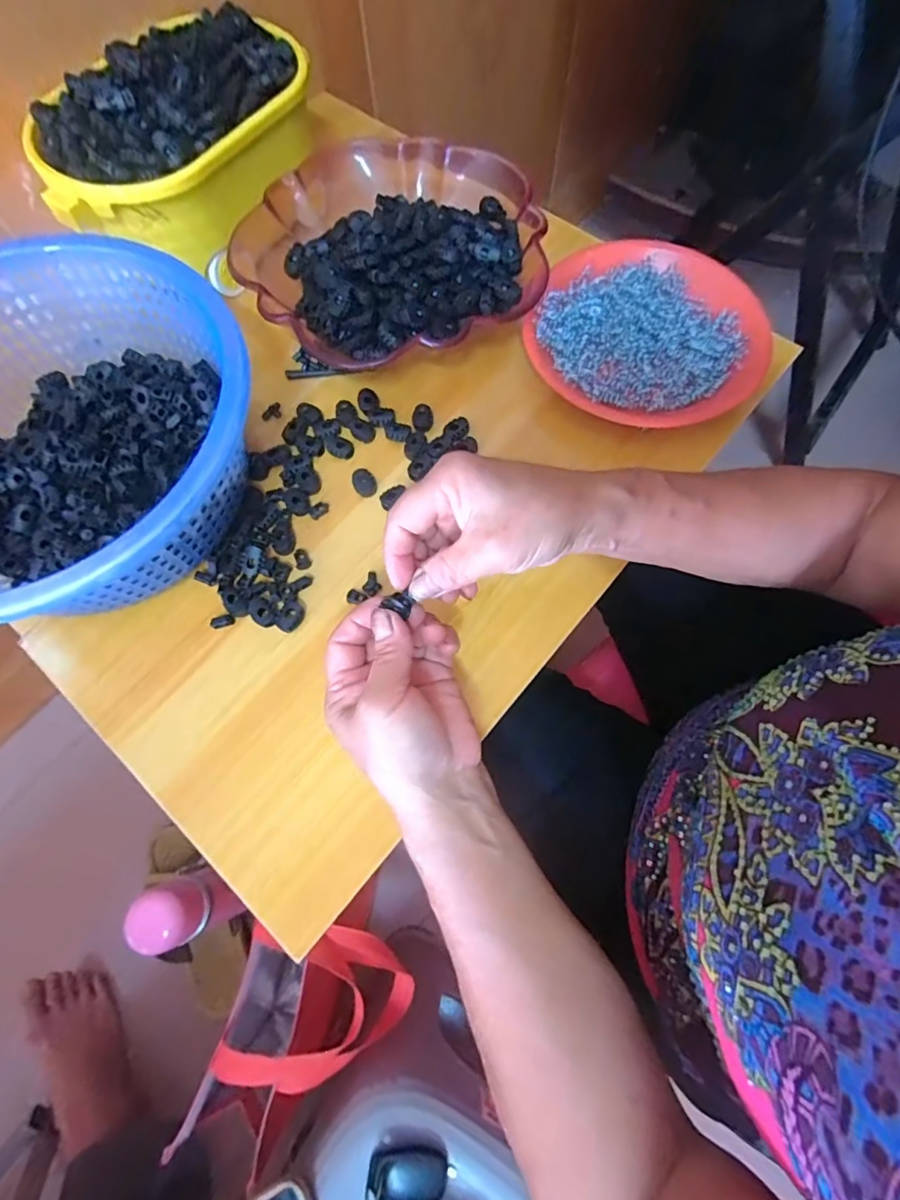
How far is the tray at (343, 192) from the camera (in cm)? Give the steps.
Opposite edges: (227, 259), (548, 259)
Physical span ≈ 28.1 cm
Span in pixels = 548 - 227 = 321 px
Focal length ≈ 500 px
Depth = focal length * physical span / span in pixels = 500 * 28.1 / 321 = 43.8 cm
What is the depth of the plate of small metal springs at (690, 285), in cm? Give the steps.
Opposite edges: (522, 335), (772, 335)
Physical span ≈ 21.3 cm
Span in pixels = 772 - 522 = 250 px
Depth = focal length * physical span / span in pixels = 500 * 21.3 / 250 = 42.6 cm
